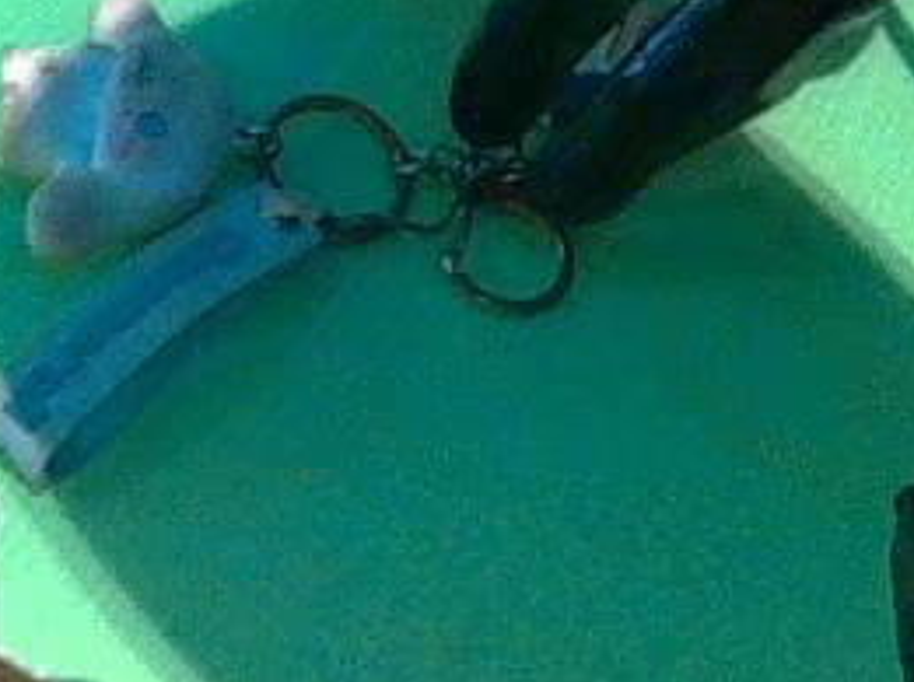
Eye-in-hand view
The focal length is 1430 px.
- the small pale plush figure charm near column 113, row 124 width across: 3.5 cm
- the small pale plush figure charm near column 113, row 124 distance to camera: 21.5 cm
